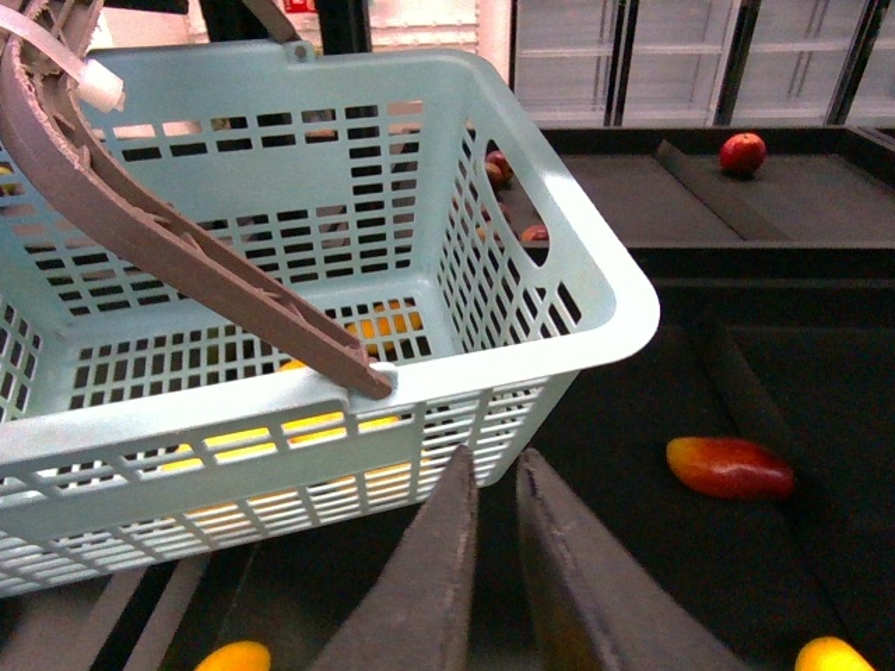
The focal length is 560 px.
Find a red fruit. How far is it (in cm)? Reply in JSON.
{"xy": [719, 467], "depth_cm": 57.0}
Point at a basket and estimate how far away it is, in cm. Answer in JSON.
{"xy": [154, 443], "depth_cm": 17.5}
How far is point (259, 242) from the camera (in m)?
0.44
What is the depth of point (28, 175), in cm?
11.6
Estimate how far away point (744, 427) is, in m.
0.67
